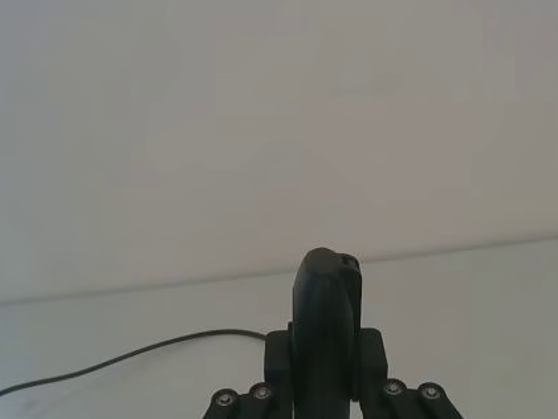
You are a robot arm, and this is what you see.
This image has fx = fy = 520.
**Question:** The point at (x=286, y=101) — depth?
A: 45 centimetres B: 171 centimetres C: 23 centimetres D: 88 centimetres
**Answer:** A

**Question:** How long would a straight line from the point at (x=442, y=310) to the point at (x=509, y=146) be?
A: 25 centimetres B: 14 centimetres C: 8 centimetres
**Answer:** B

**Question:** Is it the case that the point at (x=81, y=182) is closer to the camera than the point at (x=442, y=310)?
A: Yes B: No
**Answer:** B

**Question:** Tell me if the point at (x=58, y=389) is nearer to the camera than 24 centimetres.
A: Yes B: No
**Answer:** B

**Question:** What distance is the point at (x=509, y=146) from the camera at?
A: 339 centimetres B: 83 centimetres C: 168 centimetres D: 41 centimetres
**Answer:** D

